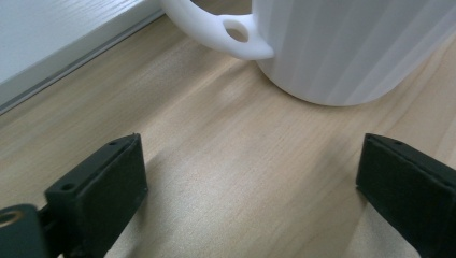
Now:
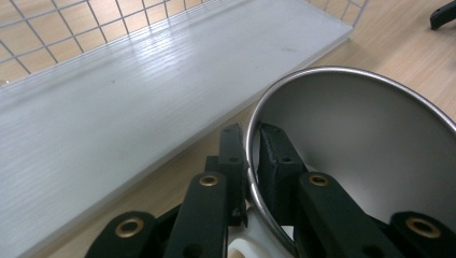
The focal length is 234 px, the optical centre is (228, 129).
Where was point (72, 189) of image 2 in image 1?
[49, 29]
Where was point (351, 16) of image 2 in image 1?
out of view
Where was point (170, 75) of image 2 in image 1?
out of view
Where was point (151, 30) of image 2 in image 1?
out of view
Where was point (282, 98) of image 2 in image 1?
out of view
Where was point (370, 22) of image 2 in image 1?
out of view
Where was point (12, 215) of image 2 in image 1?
out of view
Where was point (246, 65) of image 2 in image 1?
out of view
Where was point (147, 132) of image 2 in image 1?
out of view
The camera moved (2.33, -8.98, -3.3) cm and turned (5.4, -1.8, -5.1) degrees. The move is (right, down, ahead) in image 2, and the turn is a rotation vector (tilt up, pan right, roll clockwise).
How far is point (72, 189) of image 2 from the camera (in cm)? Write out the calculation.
Match in image 1: (49, 29)
Lens distortion: small
With the camera's turn undone = (49, 29) rotated by (-5.4, 1.8, 5.1) degrees = (75, 42)
Disparity in y = 42 - 189 = -147 px
Pixels from centre = 42 - 129 = -87 px
Depth = (focal length · move down - pixels from centre · move ahead) / disparity = (234 · (-8.98) - (-87) · (-3.3)) / (-147) = (-2101.32 - 287.1) / (-147) = -2388.42 / (-147) = 16.2 cm
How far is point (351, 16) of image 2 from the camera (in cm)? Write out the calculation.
Match in image 1: out of view, so can't triangulate
Depth by eye ≈ 31.8 cm
